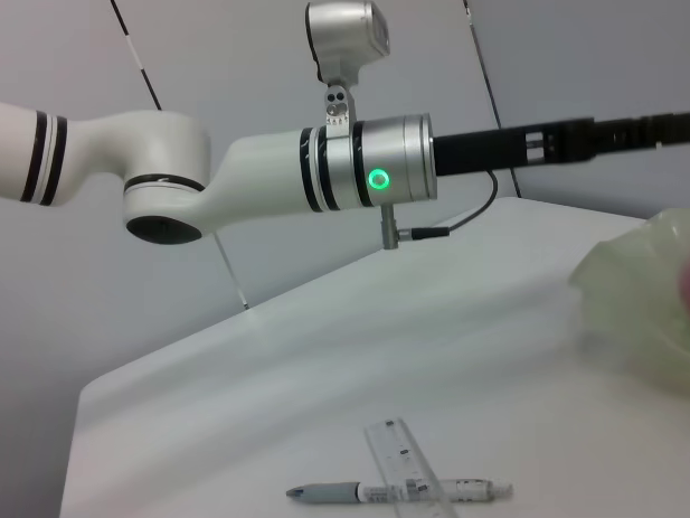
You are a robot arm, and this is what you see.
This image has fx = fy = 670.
depth of the spot at [453, 492]: 39.5 centimeters
line length the spot at [459, 318] to the spot at [253, 487]: 24.8 centimeters
distance camera to the spot at [514, 29]: 80.7 centimeters
depth at the spot at [9, 382]: 81.3 centimeters
the spot at [298, 16] z-depth: 82.1 centimeters
nearer to lens (the spot at [188, 62] / the spot at [253, 487]): the spot at [253, 487]
line length the spot at [514, 29] to the spot at [298, 16]: 25.8 centimeters
